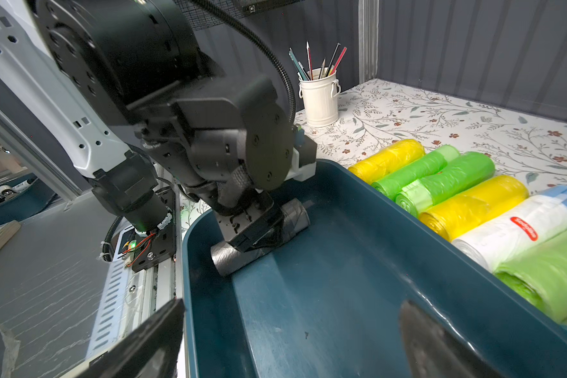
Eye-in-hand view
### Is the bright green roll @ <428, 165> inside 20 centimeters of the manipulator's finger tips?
Nope

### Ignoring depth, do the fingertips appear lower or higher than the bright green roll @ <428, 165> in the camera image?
Lower

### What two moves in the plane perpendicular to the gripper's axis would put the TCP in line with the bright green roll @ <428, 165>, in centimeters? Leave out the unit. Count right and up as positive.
20.9, -3.2

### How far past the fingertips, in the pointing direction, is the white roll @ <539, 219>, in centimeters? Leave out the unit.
13.7

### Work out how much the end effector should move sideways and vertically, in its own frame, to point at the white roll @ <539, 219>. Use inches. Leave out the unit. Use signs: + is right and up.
10.5, -1.8

